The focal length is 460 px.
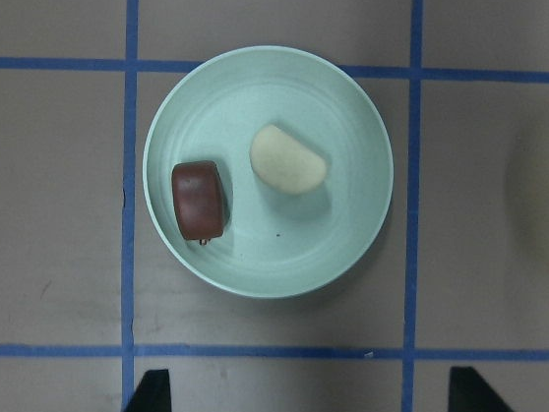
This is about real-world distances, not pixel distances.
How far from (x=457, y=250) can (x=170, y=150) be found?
0.26m

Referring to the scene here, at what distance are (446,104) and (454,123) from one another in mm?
17

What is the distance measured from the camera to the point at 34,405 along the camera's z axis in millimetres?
387

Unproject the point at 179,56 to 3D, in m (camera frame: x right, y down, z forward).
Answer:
(-0.080, -0.127, 0.387)

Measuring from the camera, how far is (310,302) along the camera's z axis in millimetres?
392

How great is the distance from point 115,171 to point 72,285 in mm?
104

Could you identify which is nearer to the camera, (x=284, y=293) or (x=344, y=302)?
(x=284, y=293)

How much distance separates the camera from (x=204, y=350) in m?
0.39

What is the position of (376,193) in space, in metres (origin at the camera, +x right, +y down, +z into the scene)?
(0.085, -0.011, 0.379)

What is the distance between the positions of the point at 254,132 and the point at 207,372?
0.21 meters

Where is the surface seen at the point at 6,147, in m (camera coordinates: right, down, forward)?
(-0.227, -0.049, 0.385)

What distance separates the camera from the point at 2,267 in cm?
38.5

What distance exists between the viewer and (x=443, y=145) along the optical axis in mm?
393

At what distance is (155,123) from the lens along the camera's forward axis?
1.189 ft

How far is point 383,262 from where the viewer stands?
0.39 meters

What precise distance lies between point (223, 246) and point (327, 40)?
196 mm

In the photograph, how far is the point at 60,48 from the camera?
38.5cm

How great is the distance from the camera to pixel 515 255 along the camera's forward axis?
0.40 metres

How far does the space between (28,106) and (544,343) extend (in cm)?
49.0
